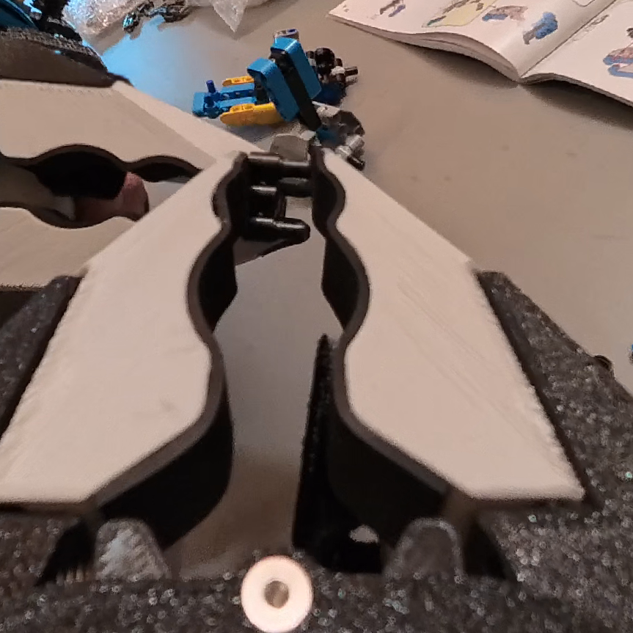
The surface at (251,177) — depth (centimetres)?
around 14.8cm
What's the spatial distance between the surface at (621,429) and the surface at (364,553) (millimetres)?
around 136mm
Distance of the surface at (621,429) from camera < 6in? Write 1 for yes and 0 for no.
1
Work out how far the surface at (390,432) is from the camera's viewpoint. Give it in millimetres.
around 74mm
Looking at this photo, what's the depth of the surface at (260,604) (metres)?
around 0.057m
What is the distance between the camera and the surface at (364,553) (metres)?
around 0.197m
